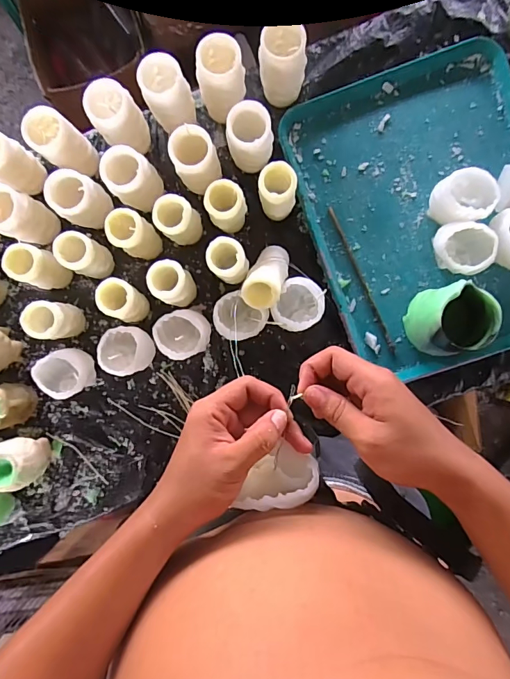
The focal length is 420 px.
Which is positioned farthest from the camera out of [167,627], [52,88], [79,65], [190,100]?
[79,65]

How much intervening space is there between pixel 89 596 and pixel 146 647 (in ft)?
0.175

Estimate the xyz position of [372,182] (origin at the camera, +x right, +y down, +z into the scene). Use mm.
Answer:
(175, -235, 624)

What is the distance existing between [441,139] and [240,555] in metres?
0.621

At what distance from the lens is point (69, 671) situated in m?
0.286

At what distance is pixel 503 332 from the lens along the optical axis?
60.2cm

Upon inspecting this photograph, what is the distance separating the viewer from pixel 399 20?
0.636 m

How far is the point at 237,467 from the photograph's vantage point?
1.011 ft

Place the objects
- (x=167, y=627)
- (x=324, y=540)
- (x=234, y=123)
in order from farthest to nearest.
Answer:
1. (x=234, y=123)
2. (x=324, y=540)
3. (x=167, y=627)

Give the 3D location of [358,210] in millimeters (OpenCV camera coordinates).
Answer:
(155, -194, 627)

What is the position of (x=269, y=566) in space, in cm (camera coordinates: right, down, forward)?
(1.0, 15.8, 29.1)

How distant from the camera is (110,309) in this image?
0.555 meters

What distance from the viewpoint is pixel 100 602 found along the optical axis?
0.973 feet

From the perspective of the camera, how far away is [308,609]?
0.262 metres

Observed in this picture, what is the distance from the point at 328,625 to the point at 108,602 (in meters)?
0.157

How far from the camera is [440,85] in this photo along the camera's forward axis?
2.035 feet

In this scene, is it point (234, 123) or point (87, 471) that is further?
point (87, 471)

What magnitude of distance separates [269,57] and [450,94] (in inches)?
10.89

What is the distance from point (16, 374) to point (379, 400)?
0.596 m

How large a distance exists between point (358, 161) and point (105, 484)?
621mm

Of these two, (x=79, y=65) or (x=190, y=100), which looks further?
(x=79, y=65)

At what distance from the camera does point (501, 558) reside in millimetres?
303

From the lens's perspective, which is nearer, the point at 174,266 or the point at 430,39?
the point at 174,266
